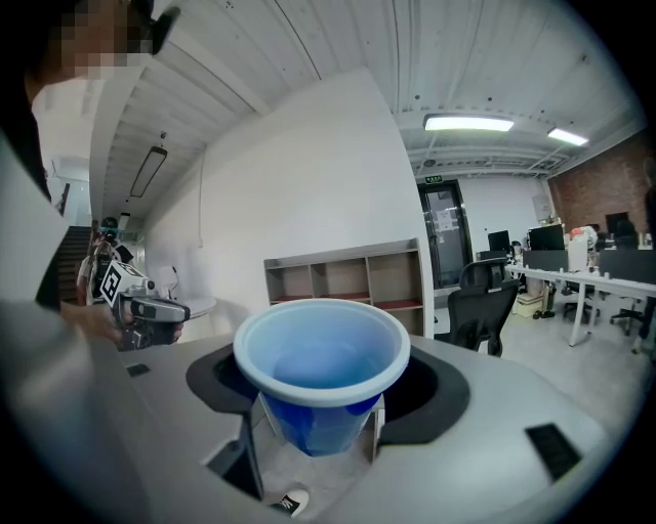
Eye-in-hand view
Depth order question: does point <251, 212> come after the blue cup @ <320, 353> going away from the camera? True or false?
True
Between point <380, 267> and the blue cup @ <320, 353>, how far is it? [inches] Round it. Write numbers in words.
Thirty-two inches
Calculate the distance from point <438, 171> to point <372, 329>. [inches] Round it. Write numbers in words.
One hundred forty-six inches
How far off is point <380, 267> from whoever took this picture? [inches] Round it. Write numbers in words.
Thirty-three inches
